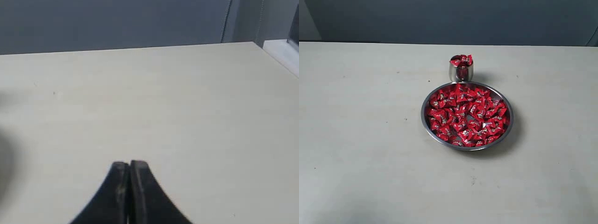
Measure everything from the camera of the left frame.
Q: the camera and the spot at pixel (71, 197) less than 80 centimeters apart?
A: Yes.
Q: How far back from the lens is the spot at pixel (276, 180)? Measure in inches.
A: 14.7 inches.
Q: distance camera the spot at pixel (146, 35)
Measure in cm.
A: 88.7 centimeters.
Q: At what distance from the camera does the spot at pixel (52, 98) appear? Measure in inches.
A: 19.8 inches.
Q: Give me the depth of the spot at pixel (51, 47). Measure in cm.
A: 83.6 centimeters.
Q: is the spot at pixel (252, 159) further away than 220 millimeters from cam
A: Yes.
